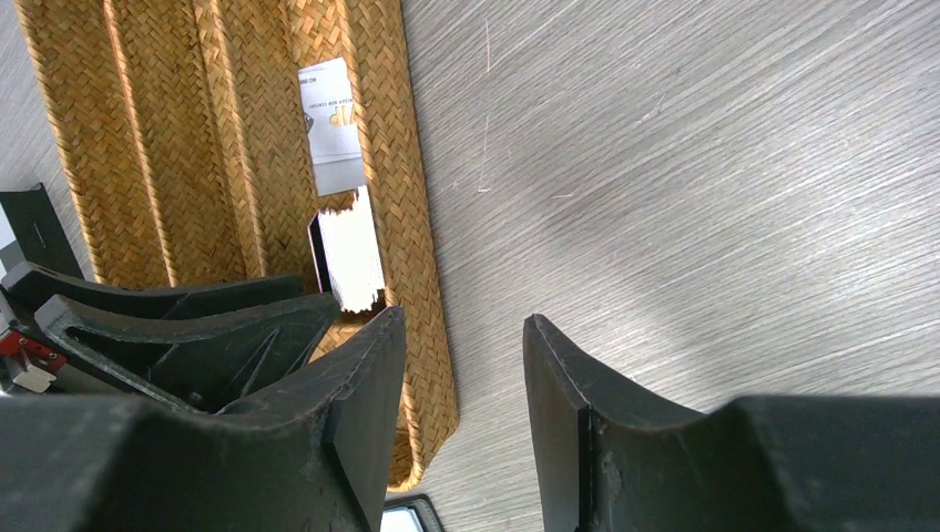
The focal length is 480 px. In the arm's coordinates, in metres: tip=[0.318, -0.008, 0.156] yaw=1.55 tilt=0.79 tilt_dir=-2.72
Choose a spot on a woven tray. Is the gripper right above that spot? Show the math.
Woven tray: pixel (167, 72)
Where the gripper would land: (565, 255)
Gap right in the picture ≈ -0.266 m
Gap up in the picture ≈ 0.113 m
Picture right, in the arm's axes = (cos(yaw), sin(yaw)) = (cos(1.55), sin(1.55)) = (0.021, 1.000)
Picture up, in the arm's axes = (-sin(yaw), cos(yaw)) = (-1.000, 0.021)
Move = gap right · picture right + gap up · picture up = -0.266 · (0.021, 1.000) + 0.113 · (-1.000, 0.021) = (-0.119, -0.264) m
New position = tip + move = (0.318, -0.008) + (-0.119, -0.264) = (0.199, -0.272) m
Distance to move = √((-0.119)² + (-0.264)²) = 0.290 m
Lined up (within 0.02 m)? 0.290 ≥ 0.02, so no
